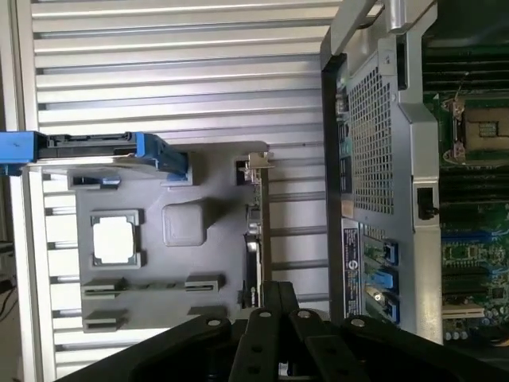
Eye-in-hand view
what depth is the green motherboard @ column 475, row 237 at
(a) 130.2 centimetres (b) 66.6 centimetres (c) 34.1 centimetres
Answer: c
